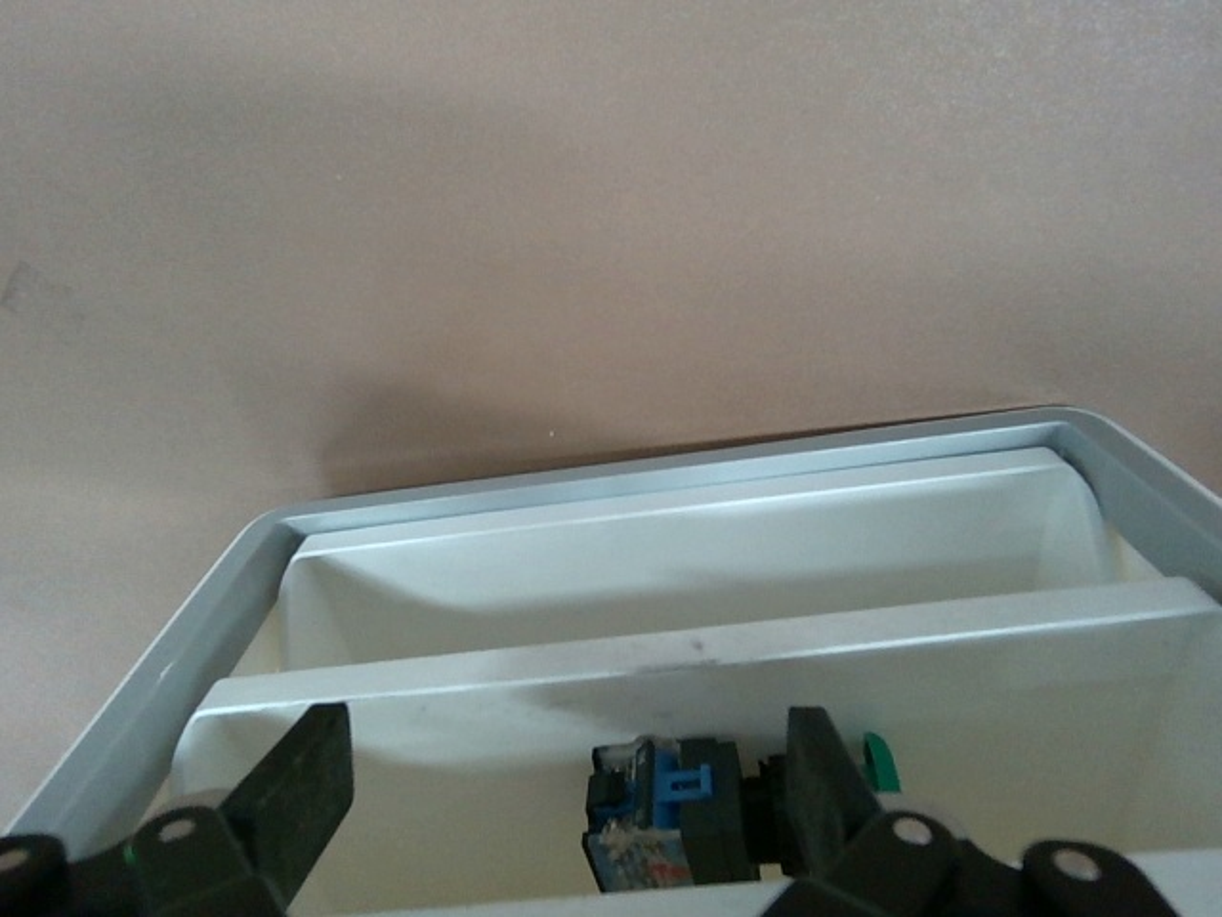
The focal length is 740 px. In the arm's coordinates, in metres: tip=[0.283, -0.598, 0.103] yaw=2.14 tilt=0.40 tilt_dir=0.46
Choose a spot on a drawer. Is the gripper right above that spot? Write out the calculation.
Drawer: pixel (690, 669)
Where the gripper would land: (577, 686)
Error right in the image ≈ 0.028 m
Error up in the image ≈ 0.005 m
Image right, in the arm's axes = (cos(yaw), sin(yaw)) = (cos(2.14), sin(2.14)) = (-0.539, 0.842)
Image up, in the arm's axes = (-sin(yaw), cos(yaw)) = (-0.842, -0.539)
Move = error right × image right + error up × image up = 0.028 × (-0.539, 0.842) + 0.005 × (-0.842, -0.539) = (-0.019, 0.021) m
New position = tip + move = (0.283, -0.598) + (-0.019, 0.021) = (0.264, -0.577) m
Length of the move = √((-0.019)² + 0.021²) = 0.028 m
Lined up (within 0.02 m)? 0.028 ≥ 0.02, so no
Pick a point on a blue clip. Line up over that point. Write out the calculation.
Blue clip: pixel (673, 816)
Where the gripper would land: (577, 686)
Error right in the image ≈ 0.024 m
Error up in the image ≈ -0.031 m
Image right, in the arm's axes = (cos(yaw), sin(yaw)) = (cos(2.14), sin(2.14)) = (-0.539, 0.842)
Image up, in the arm's axes = (-sin(yaw), cos(yaw)) = (-0.842, -0.539)
Move = error right × image right + error up × image up = 0.024 × (-0.539, 0.842) + (-0.031) × (-0.842, -0.539) = (0.013, 0.037) m
New position = tip + move = (0.283, -0.598) + (0.013, 0.037) = (0.296, -0.561) m
Length of the move = √(0.013² + 0.037²) = 0.039 m
Lined up already (within 0.02 m)? 0.039 ≥ 0.02, so no
